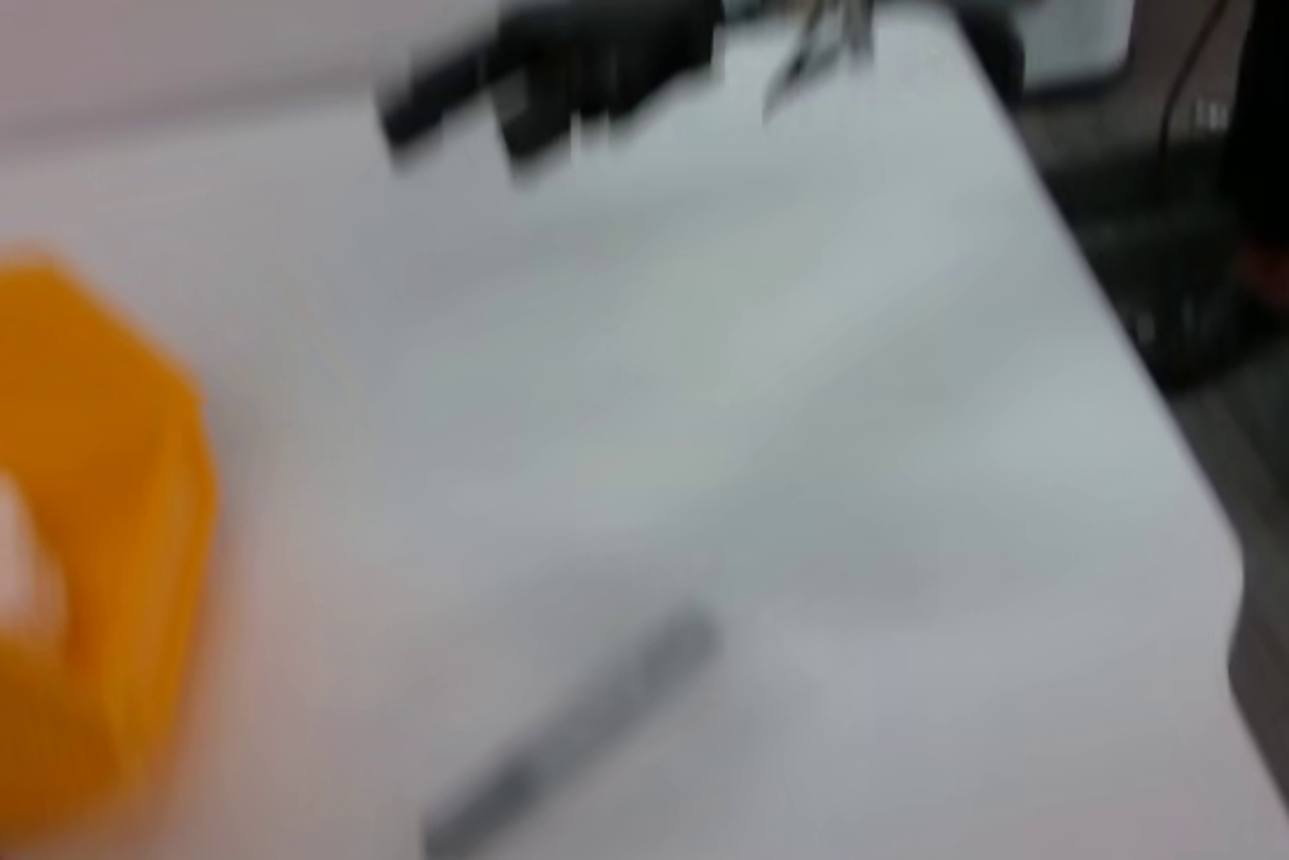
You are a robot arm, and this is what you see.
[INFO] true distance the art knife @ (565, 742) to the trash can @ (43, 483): 21.3 cm
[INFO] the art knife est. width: 2.0 cm
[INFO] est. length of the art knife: 11.6 cm
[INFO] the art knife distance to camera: 43.6 cm
